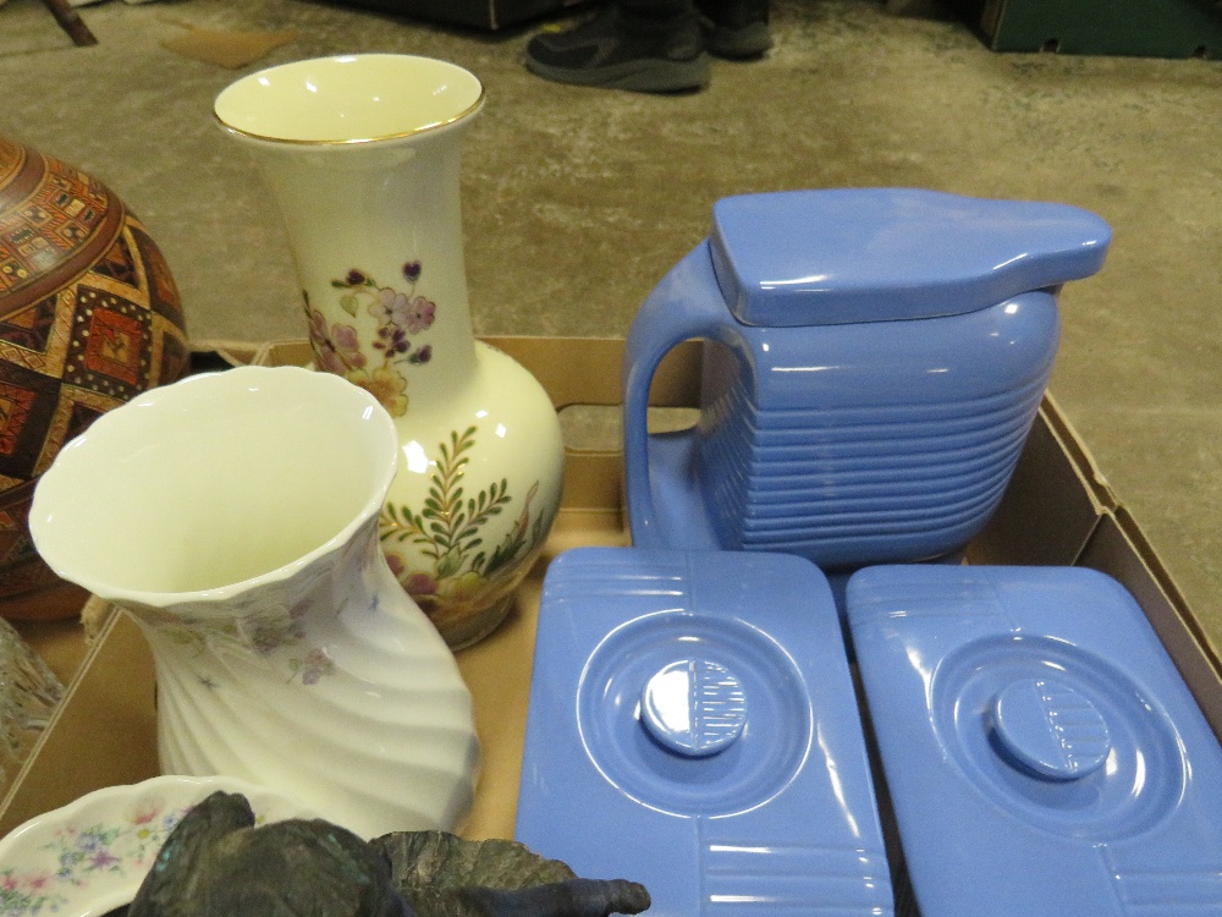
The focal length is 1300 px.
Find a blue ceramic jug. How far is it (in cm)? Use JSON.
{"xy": [851, 372], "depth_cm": 52.4}
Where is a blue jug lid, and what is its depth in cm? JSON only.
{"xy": [892, 254], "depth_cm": 52.2}
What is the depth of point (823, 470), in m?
0.551
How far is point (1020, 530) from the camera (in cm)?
66.5
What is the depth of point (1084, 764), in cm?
46.8
